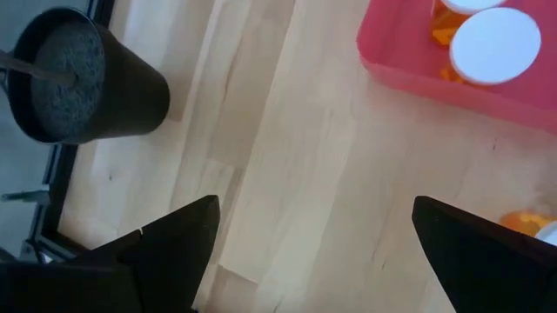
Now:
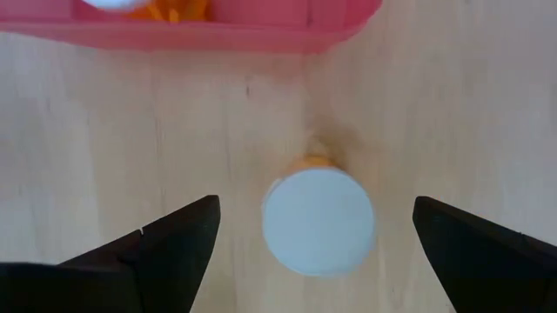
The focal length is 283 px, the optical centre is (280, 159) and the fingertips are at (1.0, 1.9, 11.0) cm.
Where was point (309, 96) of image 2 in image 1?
[547, 166]
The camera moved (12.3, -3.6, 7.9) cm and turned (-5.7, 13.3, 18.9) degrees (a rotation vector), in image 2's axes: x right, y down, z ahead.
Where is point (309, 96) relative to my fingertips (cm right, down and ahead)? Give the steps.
Same point in image 1: (547, 166)
Lens distortion: small
Without the rotation = (547, 166) rotated by (5.7, -13.3, -18.9) degrees = (433, 75)
Disparity in x = 433 - 309 = 124 px
Pixels from centre = 433 - 280 = 153 px
Depth = (focal length · move right - pixels from centre · move ahead) / disparity = (283 · 12.3 - 153 · 7.9) / 124 = (3480.9 - 1208.7) / 124 = 2272.2 / 124 = 18.3 cm
Right of the camera = (x - centre x) · depth / focal length = (309 - 280) · 18.3 / 283 = 1.9 cm
Down from the camera = (y - centre y) · depth / focal length = (96 - 159) · 18.3 / 283 = -4.1 cm
From the fingertips = (right, down, depth) - fingertips = (1.9, -4.1, 18.3) - (1.0, 1.9, 11.0) = (0.9, -6.0, 7.3) cm
Is that point where the fingertips would close? no
